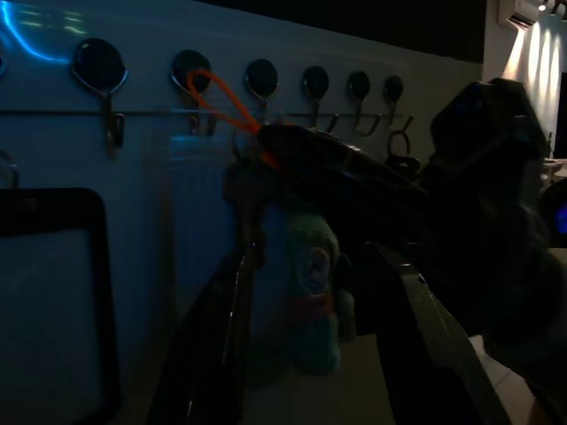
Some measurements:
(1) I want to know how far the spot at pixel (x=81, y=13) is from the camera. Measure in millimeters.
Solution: The camera is 149 mm from the spot at pixel (x=81, y=13).
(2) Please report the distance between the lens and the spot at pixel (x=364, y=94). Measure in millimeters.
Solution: About 260 mm from the camera.
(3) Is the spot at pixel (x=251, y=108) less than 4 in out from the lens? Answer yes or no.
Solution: No
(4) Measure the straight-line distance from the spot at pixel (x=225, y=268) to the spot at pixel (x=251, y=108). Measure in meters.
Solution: approx 0.131 m
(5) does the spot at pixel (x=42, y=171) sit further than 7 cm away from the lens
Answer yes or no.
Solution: Yes
